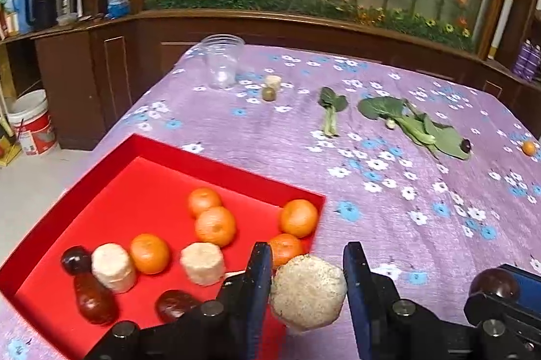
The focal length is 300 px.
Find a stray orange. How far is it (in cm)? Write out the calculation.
Position in the image: (215, 226)
Edges: (196, 219), (235, 231)
Apparent size = sqrt((235 - 196)^2 + (231 - 219)^2) = 41 px
Real size ≈ 3.5 cm
Distance = focal length * real size / apparent size = 300 * 3.5 / 41 = 25.6 cm
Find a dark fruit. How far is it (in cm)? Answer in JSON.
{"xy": [96, 303], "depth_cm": 16.1}
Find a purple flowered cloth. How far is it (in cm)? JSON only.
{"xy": [430, 221], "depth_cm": 32.9}
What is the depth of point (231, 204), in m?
0.299
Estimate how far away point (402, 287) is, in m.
0.256
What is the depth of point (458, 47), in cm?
134.8
